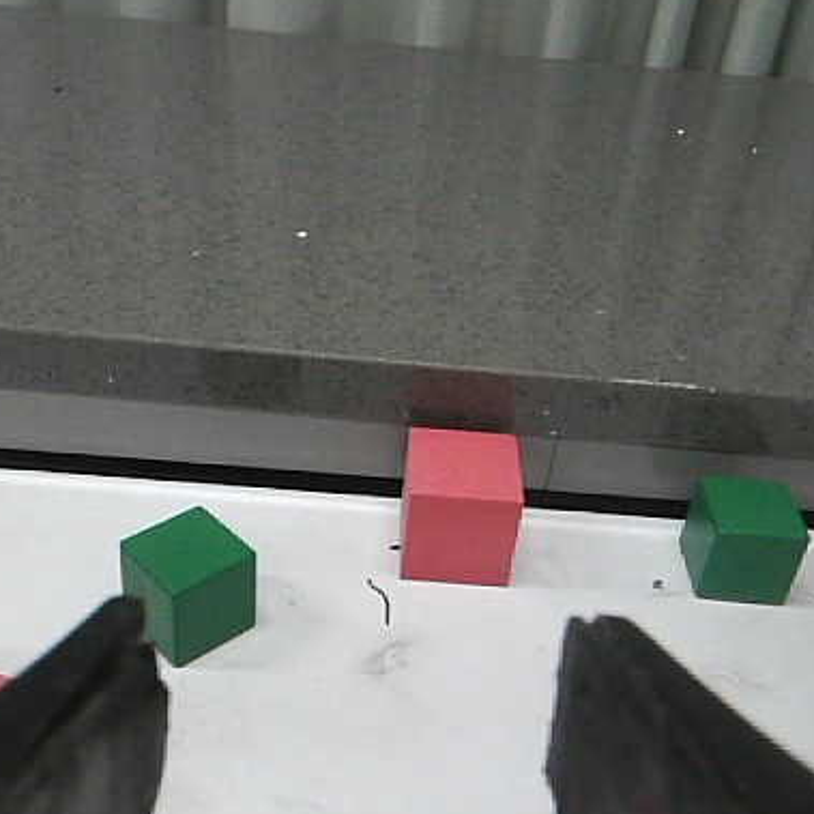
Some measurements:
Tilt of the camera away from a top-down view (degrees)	58
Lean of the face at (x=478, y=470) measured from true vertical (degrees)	89
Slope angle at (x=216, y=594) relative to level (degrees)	89
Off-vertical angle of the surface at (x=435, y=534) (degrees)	2
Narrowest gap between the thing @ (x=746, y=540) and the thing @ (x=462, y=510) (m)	0.097
